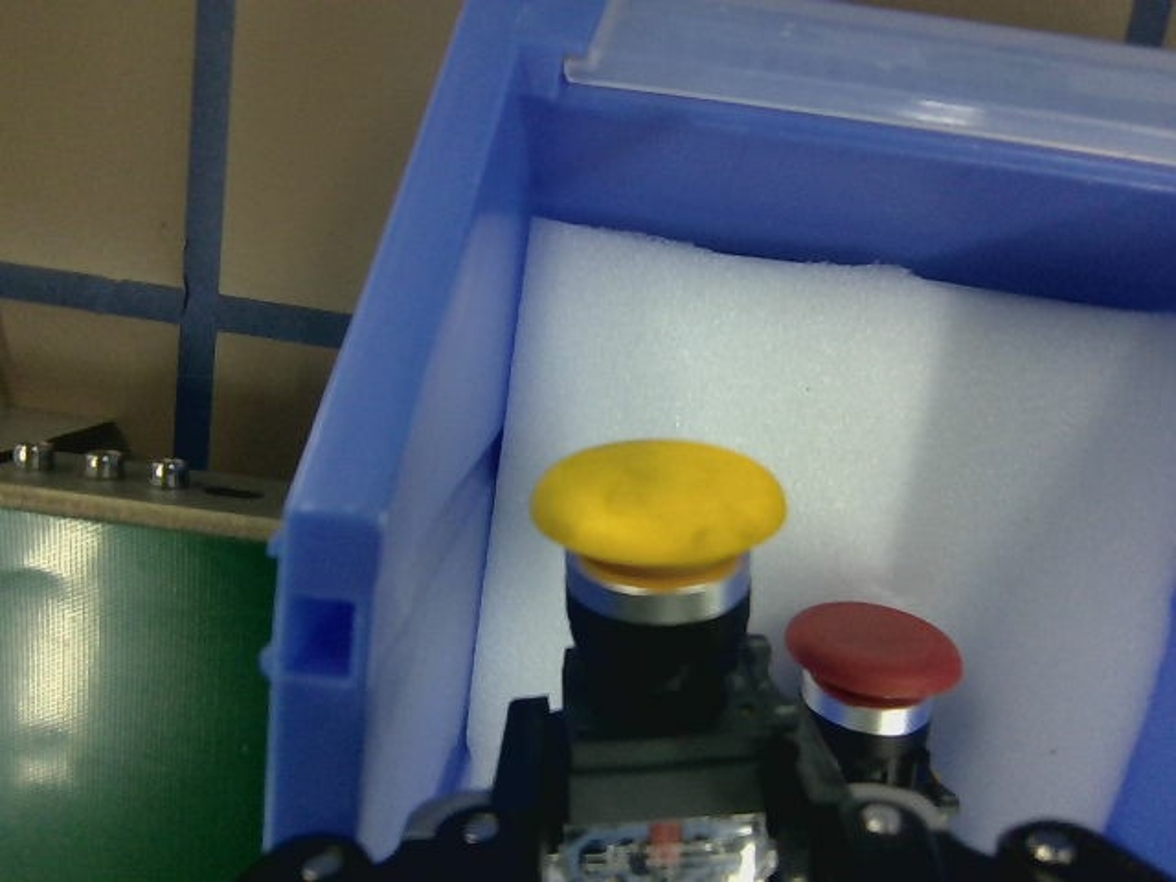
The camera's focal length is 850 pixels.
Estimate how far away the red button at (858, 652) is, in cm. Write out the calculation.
Actual size ≈ 3.9 cm
Endpoints: (786, 641), (962, 670)
Size in pixels = √((962 - 786)² + (670 - 641)²) = 178 px
Distance from the camera = focal length · actual size / size in pixels = 850 · 3.9 / 178 = 18.6 cm
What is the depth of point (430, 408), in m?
0.121
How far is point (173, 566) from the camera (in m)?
0.172
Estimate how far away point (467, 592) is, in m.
0.194
